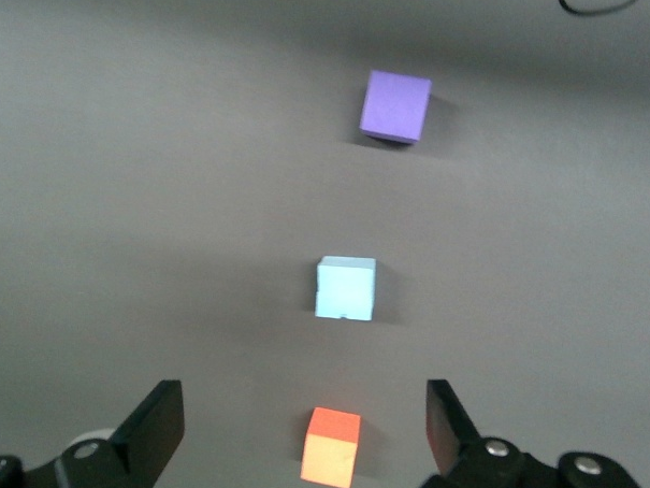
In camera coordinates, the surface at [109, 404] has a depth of 59 centimeters.
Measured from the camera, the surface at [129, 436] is 11 centimeters away.
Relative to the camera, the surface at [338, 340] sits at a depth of 53 centimeters.
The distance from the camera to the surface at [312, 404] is 55 centimeters.
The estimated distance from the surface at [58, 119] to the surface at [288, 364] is 44 centimeters.
